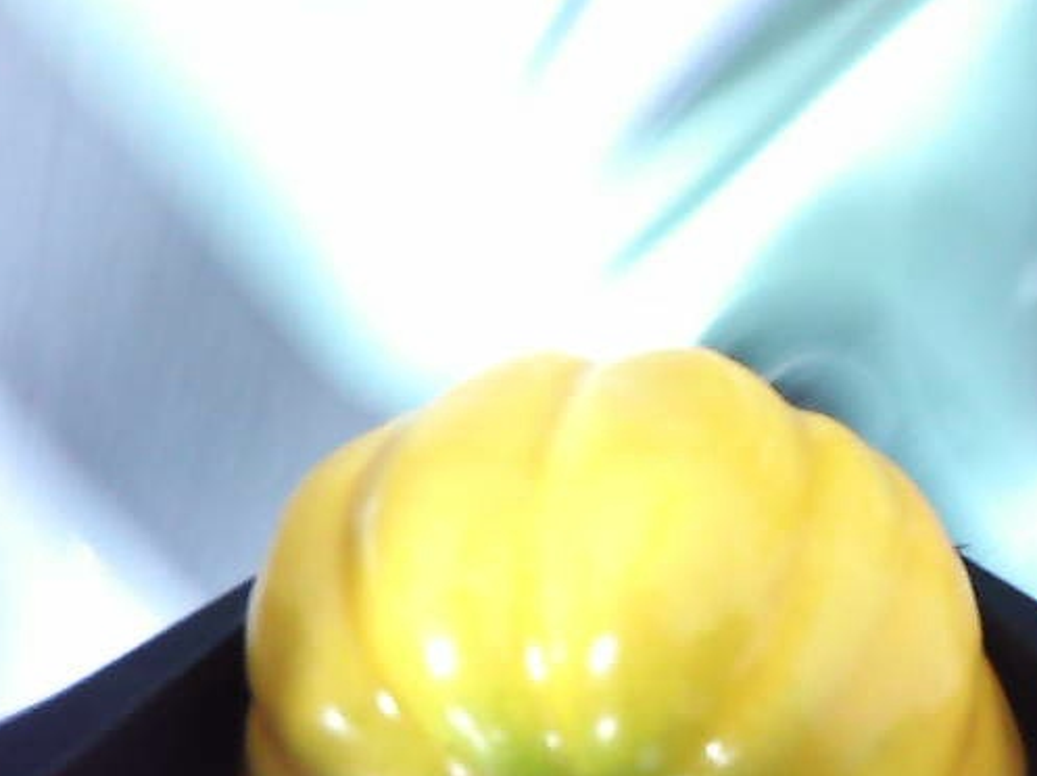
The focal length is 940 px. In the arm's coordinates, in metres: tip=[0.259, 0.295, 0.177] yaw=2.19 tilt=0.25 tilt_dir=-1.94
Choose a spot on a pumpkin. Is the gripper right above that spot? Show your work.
Pumpkin: at (631, 626)
Going straight down, the gripper lands at: (625, 585)
Error right in the image ~ 0.006 m
Error up in the image ~ 0.013 m, after correcting for the viewing angle (in raw pixels, the point is below the landing spot)
Image right, in the arm's axes = (cos(yaw), sin(yaw)) = (cos(2.19), sin(2.19)) = (-0.580, 0.814)
Image up, in the arm's axes = (-sin(yaw), cos(yaw)) = (-0.814, -0.580)
Move = error right * image right + error up * image up = 0.006 * (-0.580, 0.814) + 0.013 * (-0.814, -0.580) = (-0.014, -0.003) m
Goal = tip + move = (0.259, 0.295) + (-0.014, -0.003) = (0.245, 0.292) m
Length of the move = sqrt((-0.014)**2 + (-0.003)**2) = 0.014 m
Lined up (within 0.02 m)? 0.014 < 0.02, so yes
